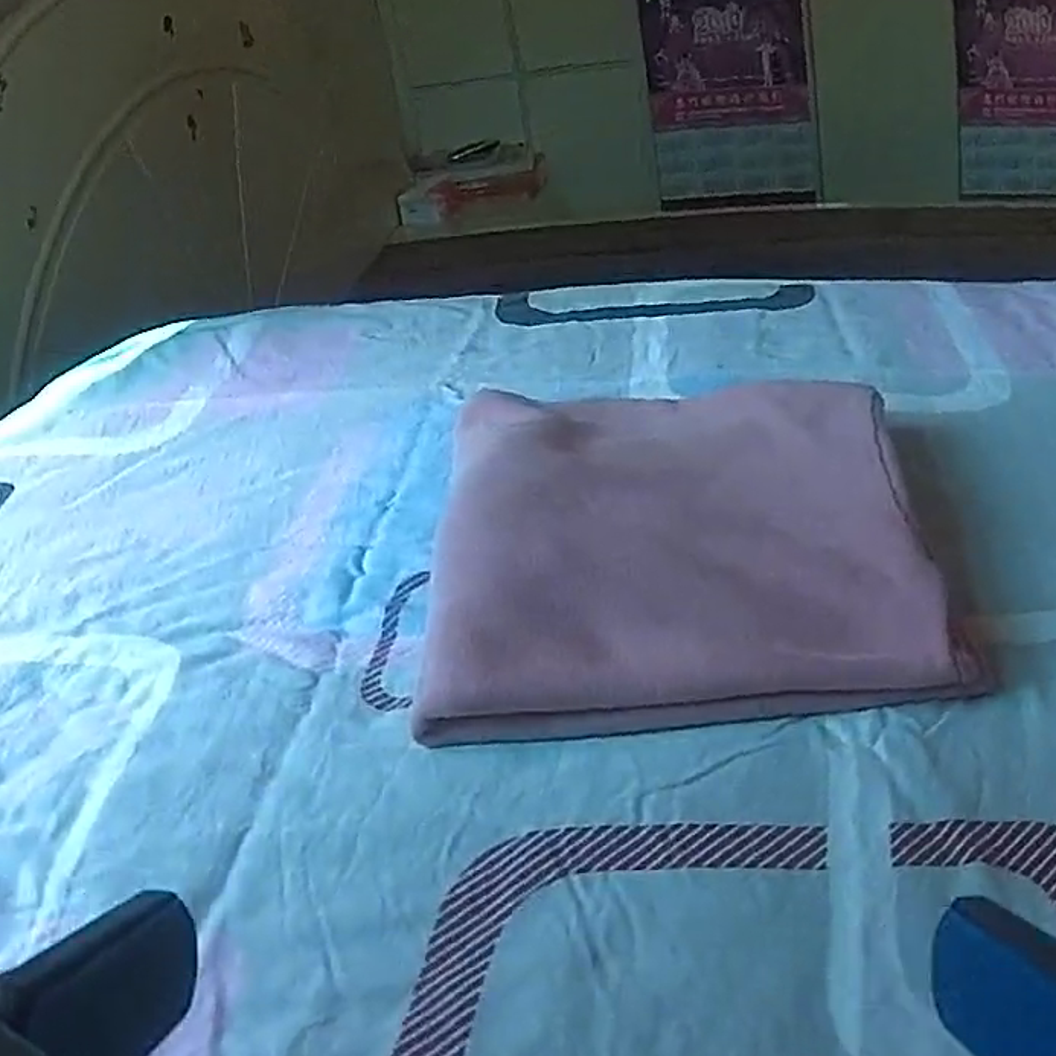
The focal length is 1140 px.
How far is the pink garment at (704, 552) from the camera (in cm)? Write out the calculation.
Real size ≈ 24.3 cm
Endpoints: (431, 569), (925, 539)
Apparent size = √((925 − 431)² + (569 − 539)²) = 495 px
Depth = focal length × real size ÷ apparent size = 1140 × 24.3 ÷ 495 = 56.0 cm
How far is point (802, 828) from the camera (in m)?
0.43
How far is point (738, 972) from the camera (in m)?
0.38
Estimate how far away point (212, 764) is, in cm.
51.5
